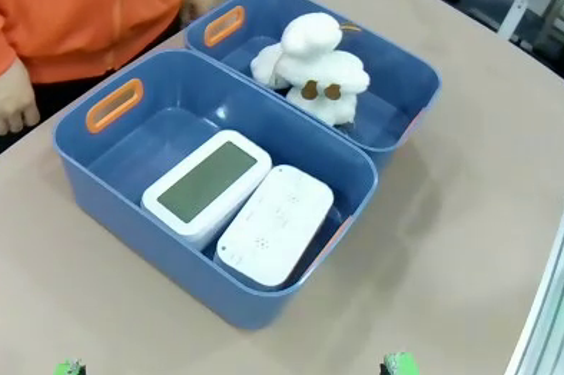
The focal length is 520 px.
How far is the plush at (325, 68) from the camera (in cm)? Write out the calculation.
True span ≈ 11.2 cm
Endpoints: (281, 41), (363, 91)
Span in pixels = √((363 − 281)² + (91 − 41)²) = 96 px
Distance from the camera = focal length × true span ÷ span in pixels = 520 × 11.2 ÷ 96 = 60.7 cm
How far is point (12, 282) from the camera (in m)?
0.48
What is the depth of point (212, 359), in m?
0.47
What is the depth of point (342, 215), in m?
0.56
